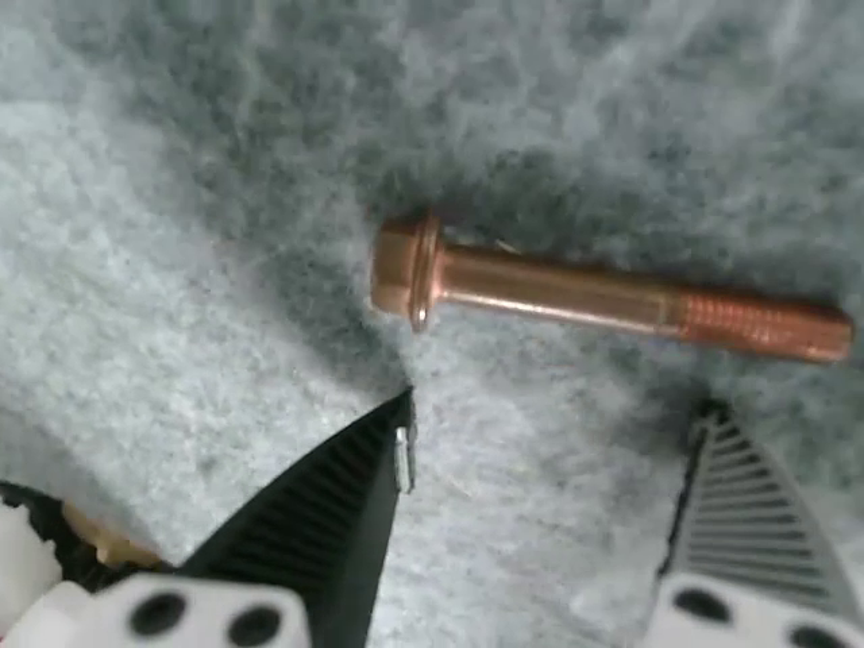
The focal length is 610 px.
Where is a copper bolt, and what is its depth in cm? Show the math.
Location: (608, 301)
Edges: (372, 266), (809, 301)
Apparent size = sqrt((809 - 372)^2 + (301 - 266)^2) = 438 px
Real size: about 6.8 cm
Depth = focal length * real size / apparent size = 610 * 6.8 / 438 = 9.5 cm
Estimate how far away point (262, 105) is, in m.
0.097
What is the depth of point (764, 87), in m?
0.080
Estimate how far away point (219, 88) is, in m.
0.097
